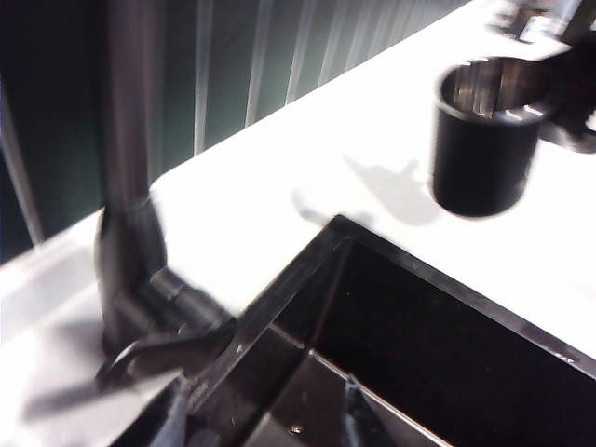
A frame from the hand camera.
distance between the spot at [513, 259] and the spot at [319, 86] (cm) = 32
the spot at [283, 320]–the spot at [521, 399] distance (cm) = 26
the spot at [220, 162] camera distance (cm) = 42
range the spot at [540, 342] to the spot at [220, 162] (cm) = 35
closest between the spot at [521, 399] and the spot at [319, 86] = spot at [521, 399]
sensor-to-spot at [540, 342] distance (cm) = 39
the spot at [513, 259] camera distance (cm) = 48
